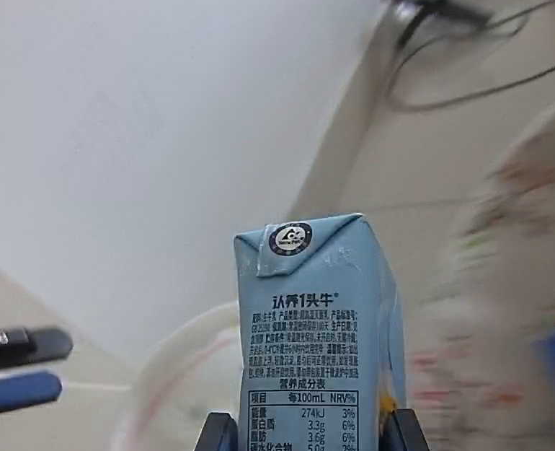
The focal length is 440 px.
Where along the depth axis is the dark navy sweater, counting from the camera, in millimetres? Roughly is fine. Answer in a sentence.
This photo doesn't show any dark navy sweater.
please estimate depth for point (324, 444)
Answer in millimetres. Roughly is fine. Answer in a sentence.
In camera coordinates, point (324, 444) has a depth of 91 mm.
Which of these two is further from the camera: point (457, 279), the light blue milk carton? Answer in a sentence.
In terms of distance to the camera, between point (457, 279) and the light blue milk carton the larger belongs to point (457, 279).
